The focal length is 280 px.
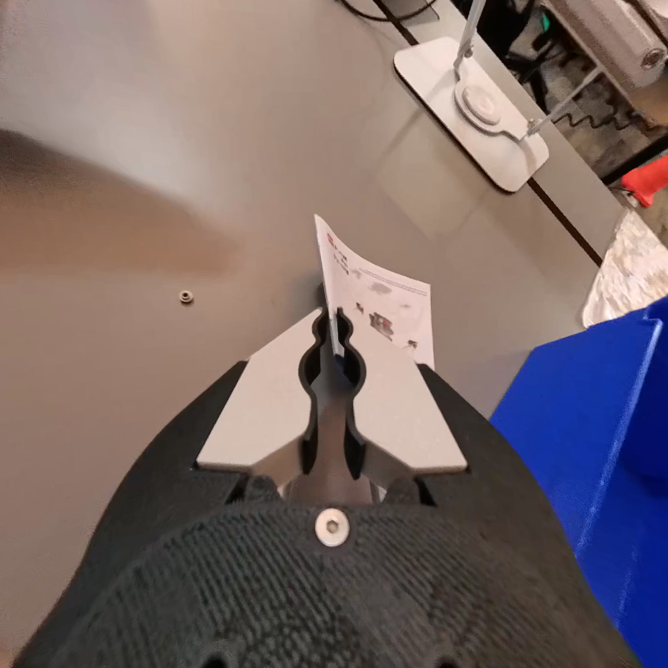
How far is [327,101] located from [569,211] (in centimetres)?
35.5

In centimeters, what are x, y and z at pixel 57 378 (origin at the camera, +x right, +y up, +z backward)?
(-14.9, -2.4, -15.1)

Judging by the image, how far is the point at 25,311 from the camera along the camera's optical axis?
0.154m

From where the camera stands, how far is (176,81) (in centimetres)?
22.9

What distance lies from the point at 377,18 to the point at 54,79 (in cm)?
35.3

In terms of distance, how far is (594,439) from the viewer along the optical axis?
0.148 m

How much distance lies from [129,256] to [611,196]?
25.69 inches

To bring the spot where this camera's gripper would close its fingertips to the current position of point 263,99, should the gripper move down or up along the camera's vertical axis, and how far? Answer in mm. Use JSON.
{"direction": "up", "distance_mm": 199}

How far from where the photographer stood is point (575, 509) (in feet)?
0.414

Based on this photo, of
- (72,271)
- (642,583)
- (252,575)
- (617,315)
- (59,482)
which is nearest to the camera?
(252,575)

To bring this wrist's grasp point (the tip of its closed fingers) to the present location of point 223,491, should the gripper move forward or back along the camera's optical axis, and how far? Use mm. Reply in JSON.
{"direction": "back", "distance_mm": 94}

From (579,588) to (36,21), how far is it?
40.1cm

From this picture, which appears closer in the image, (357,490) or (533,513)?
(533,513)

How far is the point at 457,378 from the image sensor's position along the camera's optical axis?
243 millimetres

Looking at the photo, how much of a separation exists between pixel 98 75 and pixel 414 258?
284 mm

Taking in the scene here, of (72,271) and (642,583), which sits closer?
(72,271)

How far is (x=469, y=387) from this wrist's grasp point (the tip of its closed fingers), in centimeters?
16.2

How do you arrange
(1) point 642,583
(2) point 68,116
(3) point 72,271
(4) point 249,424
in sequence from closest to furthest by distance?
1. (4) point 249,424
2. (3) point 72,271
3. (2) point 68,116
4. (1) point 642,583

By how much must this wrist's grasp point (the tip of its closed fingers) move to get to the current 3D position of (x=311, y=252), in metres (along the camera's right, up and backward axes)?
(-0.019, 0.052, -0.076)

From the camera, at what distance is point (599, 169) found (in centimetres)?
209.8

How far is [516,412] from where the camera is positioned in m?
0.221

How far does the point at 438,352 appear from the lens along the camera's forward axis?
244 mm

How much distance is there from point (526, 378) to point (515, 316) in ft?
0.242

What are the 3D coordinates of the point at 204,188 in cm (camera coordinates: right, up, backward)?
(-9.7, 11.0, -21.1)

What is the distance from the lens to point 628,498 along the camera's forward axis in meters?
0.273

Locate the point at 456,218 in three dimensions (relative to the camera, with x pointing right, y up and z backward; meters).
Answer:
(0.132, 0.125, -0.302)

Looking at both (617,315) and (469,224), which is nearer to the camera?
(469,224)
